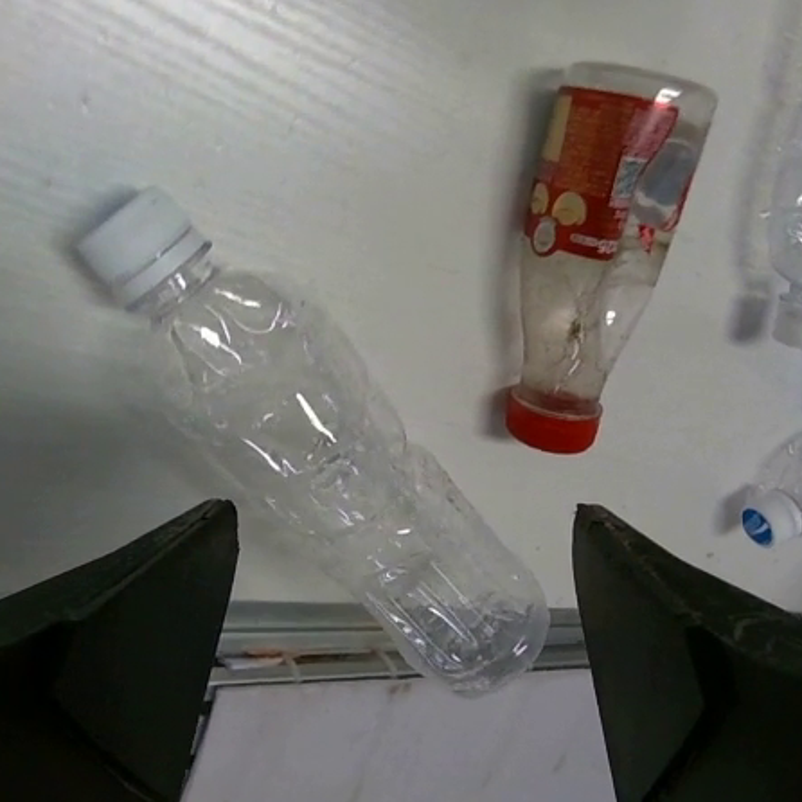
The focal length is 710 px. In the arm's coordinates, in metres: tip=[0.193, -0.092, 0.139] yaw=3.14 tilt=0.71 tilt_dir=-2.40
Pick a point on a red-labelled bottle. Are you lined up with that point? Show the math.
Red-labelled bottle: pixel (626, 126)
Going straight down, the gripper lands at: (226, 362)
Error right in the picture: about 0.129 m
Error up in the picture: about 0.074 m
Picture right, in the arm's axes = (cos(yaw), sin(yaw)) = (cos(3.14), sin(3.14)) = (-1.000, 0.002)
Picture up, in the arm's axes = (-sin(yaw), cos(yaw)) = (-0.002, -1.000)
Move = error right * picture right + error up * picture up = 0.129 * (-1.000, 0.002) + 0.074 * (-0.002, -1.000) = (-0.129, -0.074) m
Target = tip + move = (0.193, -0.092) + (-0.129, -0.074) = (0.064, -0.166) m
Distance to move = sqrt((-0.129)^2 + (-0.074)^2) = 0.149 m
Lined up (within 0.02 m)? 0.149 >= 0.02, so no
